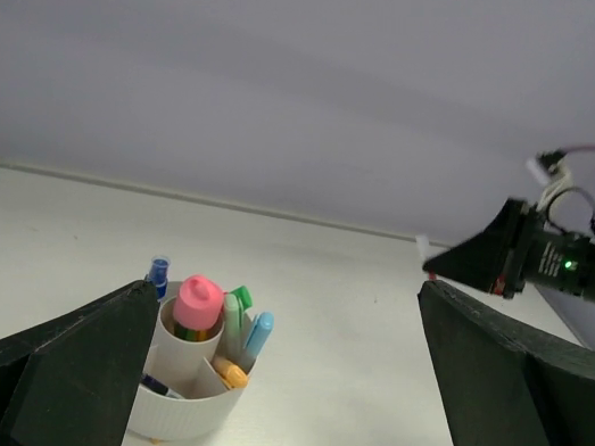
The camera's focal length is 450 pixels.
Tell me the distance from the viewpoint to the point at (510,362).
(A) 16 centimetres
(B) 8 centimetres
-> (B) 8 centimetres
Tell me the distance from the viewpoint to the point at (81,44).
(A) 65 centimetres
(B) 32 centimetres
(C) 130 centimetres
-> (A) 65 centimetres
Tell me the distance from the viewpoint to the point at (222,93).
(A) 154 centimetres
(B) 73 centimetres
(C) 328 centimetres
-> (B) 73 centimetres
